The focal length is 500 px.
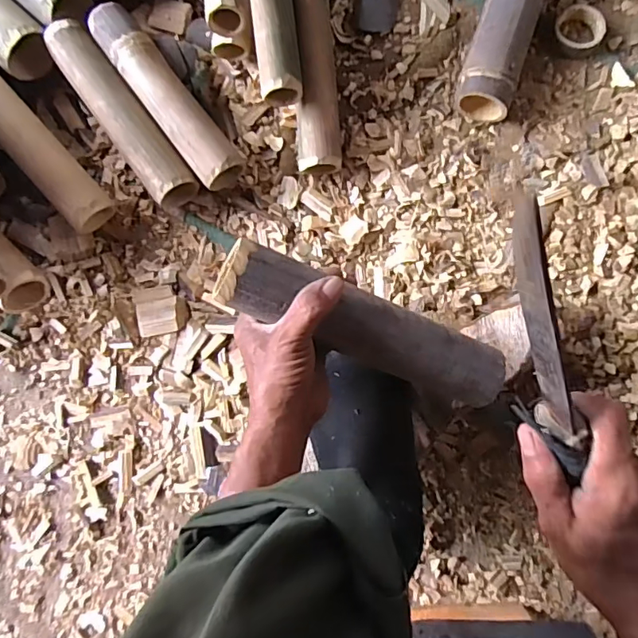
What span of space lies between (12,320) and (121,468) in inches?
9.10

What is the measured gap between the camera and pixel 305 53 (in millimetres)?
531

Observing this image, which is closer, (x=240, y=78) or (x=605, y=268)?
(x=605, y=268)

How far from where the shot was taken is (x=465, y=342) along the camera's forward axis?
0.447 m

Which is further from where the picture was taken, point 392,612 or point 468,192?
point 468,192

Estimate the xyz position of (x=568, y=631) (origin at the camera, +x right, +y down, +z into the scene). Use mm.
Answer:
(239, 297, 492)

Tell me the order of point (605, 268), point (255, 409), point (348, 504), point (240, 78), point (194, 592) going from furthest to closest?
point (240, 78) → point (605, 268) → point (255, 409) → point (348, 504) → point (194, 592)

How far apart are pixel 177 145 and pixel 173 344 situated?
22.9cm

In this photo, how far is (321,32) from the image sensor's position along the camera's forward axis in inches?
21.06

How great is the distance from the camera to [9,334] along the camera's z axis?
0.620m

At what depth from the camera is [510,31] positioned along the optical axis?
501 mm

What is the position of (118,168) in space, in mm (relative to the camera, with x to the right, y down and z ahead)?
(-249, -189, 617)

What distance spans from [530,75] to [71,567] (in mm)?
777

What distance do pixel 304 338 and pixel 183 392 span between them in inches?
10.06

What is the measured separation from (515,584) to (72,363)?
55.8 cm

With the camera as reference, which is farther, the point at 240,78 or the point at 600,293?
the point at 240,78

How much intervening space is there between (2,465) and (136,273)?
281 millimetres

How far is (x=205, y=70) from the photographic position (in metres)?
0.592

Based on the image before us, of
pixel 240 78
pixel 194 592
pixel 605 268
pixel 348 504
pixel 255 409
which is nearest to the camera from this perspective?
pixel 194 592

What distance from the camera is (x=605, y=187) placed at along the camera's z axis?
21.06 inches

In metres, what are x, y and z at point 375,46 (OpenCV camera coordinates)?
(0.068, -0.328, 0.580)

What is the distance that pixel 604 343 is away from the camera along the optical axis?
535 millimetres

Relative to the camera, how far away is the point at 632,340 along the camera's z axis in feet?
1.734
